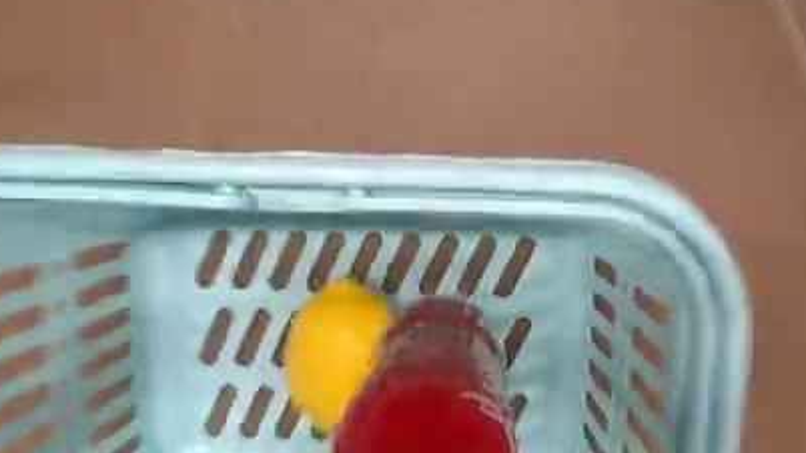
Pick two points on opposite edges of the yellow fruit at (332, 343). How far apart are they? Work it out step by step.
Actual size ≈ 7.5 cm
Endpoints: (294, 405), (367, 289)
Size in the image = sqrt((367 - 294)^2 + (405 - 289)^2) = 137 px
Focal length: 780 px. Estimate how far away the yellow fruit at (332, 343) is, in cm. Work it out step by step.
Distance = focal length * actual size / size in the image = 780 * 7.5 / 137 = 42.7 cm
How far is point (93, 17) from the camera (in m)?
0.424
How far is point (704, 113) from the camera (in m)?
0.425
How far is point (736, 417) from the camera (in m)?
0.277
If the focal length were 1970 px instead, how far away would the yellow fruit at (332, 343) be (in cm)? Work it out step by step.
Distance = focal length * actual size / size in the image = 1970 * 7.5 / 137 = 107.8 cm
